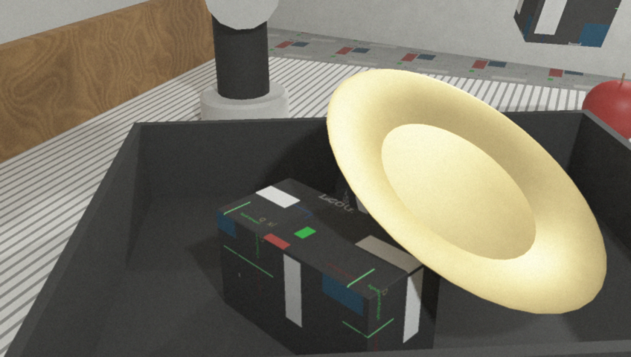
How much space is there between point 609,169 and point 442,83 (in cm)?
16.4

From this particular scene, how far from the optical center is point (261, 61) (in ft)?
2.269

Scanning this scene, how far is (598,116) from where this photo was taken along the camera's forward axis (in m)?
0.650

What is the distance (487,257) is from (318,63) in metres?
0.644

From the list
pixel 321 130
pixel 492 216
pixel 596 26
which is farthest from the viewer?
pixel 596 26

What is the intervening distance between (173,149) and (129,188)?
0.227 ft

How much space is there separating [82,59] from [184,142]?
26.9 centimetres

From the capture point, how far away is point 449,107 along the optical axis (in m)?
0.446

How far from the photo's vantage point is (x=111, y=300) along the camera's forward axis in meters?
0.417

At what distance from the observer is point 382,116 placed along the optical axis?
15.91 inches

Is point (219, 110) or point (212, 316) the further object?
point (219, 110)

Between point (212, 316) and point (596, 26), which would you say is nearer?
point (212, 316)

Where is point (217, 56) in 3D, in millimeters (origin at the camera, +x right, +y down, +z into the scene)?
(-110, -138, 691)

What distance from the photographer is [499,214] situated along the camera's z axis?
1.284 ft

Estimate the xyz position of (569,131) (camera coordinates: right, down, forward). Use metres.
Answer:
(0.227, -0.042, 0.547)

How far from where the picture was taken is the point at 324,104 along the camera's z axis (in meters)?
0.786

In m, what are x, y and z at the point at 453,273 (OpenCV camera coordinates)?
(0.071, 0.049, 0.315)

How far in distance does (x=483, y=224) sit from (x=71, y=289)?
24.4 cm

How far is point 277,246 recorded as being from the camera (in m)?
0.349

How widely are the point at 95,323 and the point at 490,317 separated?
0.834 ft

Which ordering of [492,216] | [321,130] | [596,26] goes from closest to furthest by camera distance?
[492,216] → [321,130] → [596,26]

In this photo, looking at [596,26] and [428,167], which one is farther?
[596,26]

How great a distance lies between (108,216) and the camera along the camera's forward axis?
416 millimetres
